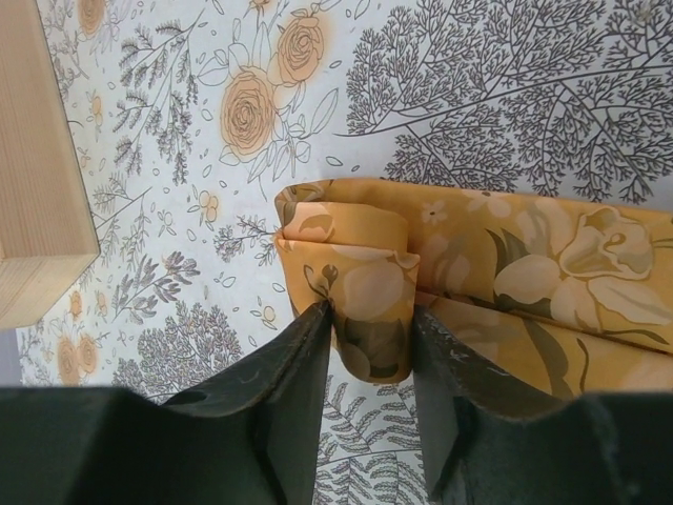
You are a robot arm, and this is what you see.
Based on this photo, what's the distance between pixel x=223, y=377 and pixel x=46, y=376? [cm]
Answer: Around 40.1 centimeters
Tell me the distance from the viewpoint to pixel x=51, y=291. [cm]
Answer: Around 35.6 centimeters
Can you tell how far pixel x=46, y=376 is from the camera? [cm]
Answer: Around 40.8 centimeters
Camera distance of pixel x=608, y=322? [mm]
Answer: Around 111 millimeters
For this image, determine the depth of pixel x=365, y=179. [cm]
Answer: Around 16.2 centimeters
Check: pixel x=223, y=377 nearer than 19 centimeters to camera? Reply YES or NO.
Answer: YES
